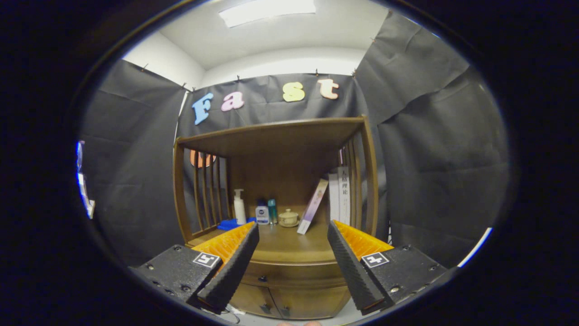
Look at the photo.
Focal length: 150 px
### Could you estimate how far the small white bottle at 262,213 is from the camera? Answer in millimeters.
Depth: 619 mm.

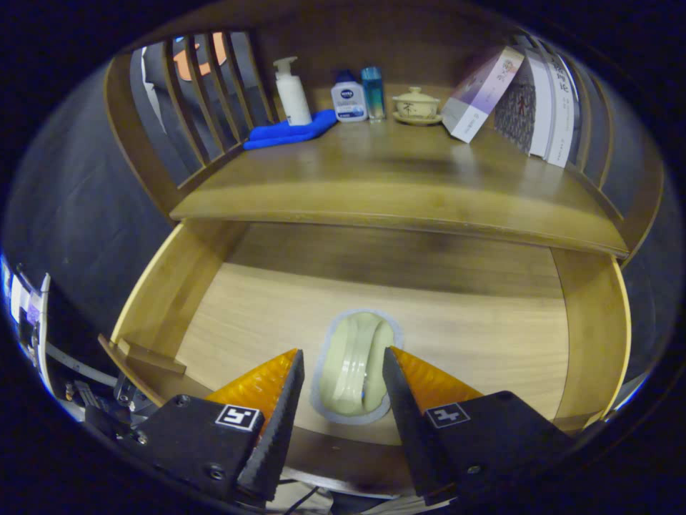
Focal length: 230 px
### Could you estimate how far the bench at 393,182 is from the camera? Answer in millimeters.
Depth: 192 mm.

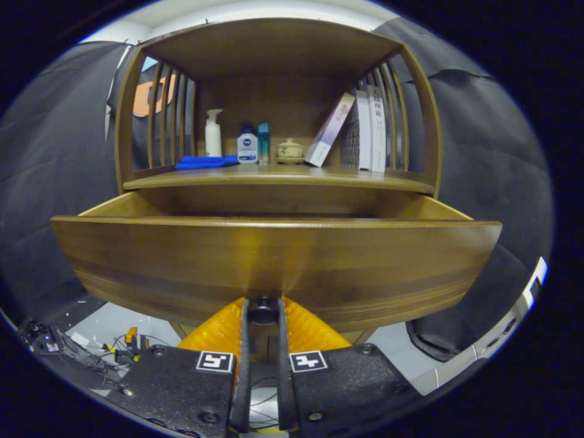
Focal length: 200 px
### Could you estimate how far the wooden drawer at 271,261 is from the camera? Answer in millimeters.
Depth: 131 mm.

